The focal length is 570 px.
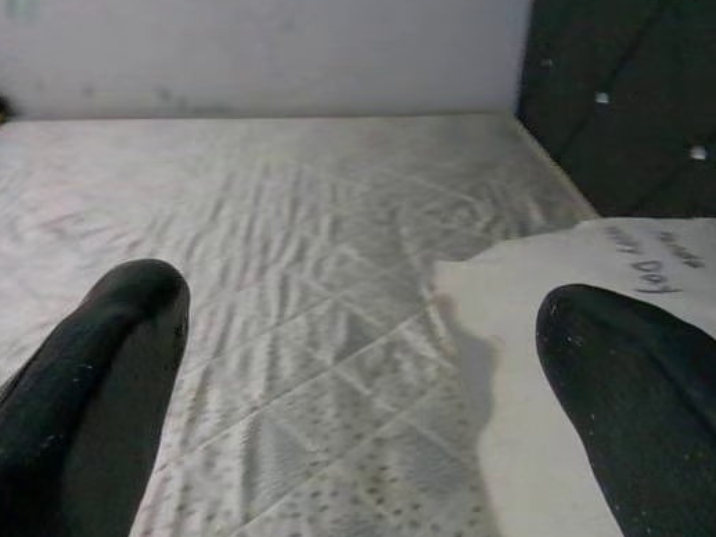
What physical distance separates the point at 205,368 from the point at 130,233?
1.170 feet

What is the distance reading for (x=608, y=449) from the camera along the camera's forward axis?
8.4 centimetres

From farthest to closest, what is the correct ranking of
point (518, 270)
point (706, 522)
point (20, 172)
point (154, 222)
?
point (20, 172)
point (154, 222)
point (518, 270)
point (706, 522)

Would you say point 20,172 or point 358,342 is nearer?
point 358,342

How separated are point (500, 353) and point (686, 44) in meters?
0.491

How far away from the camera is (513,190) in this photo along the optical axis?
3.305ft

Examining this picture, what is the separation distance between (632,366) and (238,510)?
47.2cm

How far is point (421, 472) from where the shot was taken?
1.713ft

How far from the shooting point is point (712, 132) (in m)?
0.656

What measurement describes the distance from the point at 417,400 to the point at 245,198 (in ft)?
1.734

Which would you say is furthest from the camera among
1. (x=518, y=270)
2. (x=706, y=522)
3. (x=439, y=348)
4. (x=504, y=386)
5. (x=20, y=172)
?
(x=20, y=172)

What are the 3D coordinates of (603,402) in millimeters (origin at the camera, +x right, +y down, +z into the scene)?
(37, 20, 86)

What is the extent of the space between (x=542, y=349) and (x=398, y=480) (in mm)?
445

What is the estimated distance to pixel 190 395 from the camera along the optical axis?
591 millimetres

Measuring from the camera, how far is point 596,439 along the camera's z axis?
87 mm

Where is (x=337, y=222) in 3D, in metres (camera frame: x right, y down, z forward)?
(-0.036, -0.075, 0.913)

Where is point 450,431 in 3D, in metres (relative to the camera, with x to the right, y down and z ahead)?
(0.091, 0.163, 0.563)

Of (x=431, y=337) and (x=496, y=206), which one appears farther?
(x=496, y=206)

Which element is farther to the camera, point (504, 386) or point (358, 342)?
point (358, 342)

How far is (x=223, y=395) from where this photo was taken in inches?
23.33

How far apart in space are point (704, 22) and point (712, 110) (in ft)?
0.345

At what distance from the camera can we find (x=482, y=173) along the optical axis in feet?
3.485

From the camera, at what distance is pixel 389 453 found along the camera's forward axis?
0.540 meters
